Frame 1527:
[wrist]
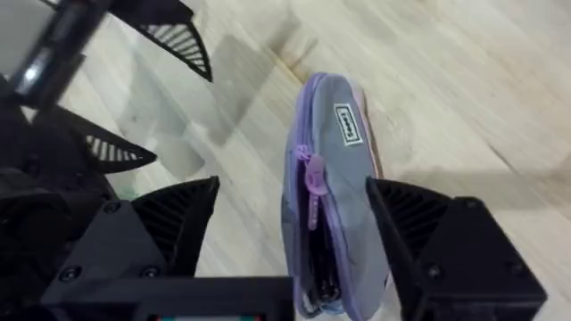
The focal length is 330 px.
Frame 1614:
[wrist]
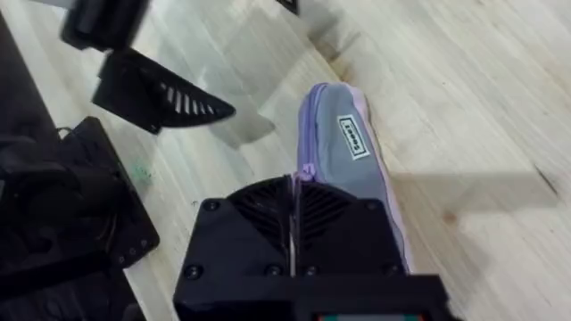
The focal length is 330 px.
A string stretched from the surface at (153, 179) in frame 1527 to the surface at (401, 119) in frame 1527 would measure 32 centimeters.
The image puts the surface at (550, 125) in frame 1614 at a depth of 29 centimeters.
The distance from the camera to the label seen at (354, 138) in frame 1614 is 27 centimeters.
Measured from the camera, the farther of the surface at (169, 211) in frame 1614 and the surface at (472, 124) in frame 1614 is the surface at (169, 211) in frame 1614.
